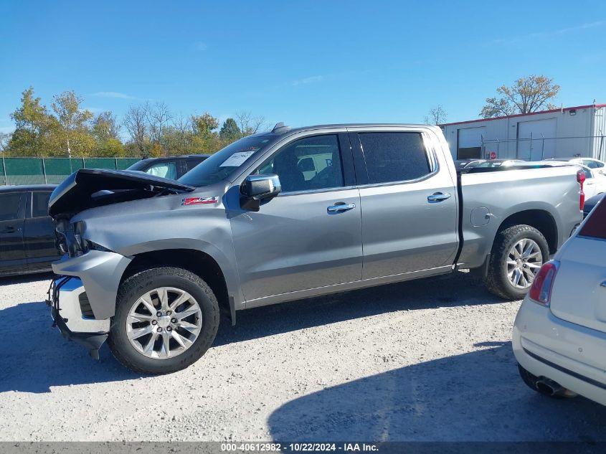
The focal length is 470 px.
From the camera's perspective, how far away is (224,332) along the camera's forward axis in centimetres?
475

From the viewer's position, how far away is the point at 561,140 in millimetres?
26609

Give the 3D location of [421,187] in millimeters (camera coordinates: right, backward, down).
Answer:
(1191, -4703, -397)

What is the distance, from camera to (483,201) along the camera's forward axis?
4953 mm

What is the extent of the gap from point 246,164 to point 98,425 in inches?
91.5

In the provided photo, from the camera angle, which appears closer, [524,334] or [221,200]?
[524,334]

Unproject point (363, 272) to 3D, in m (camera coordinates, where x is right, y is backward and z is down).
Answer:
(0.58, -4.52, 0.44)

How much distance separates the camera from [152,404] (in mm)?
3361

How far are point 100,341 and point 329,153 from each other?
2.57 metres

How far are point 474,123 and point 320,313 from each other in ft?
100

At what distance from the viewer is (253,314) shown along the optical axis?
5230 mm

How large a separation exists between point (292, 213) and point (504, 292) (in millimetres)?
2684

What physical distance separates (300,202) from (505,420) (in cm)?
230

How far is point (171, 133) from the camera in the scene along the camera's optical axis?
44.3m

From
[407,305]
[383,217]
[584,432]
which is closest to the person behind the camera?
[584,432]

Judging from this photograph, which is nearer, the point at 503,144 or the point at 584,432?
the point at 584,432

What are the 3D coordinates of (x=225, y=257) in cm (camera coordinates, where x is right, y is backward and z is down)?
(-65, -392, 25)

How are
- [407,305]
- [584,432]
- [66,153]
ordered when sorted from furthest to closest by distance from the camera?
1. [66,153]
2. [407,305]
3. [584,432]

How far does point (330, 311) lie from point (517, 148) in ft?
93.3

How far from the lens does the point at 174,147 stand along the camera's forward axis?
1736 inches

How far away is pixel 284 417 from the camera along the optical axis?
10.2 feet

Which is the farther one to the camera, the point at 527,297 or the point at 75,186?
the point at 75,186

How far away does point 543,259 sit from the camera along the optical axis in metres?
5.32
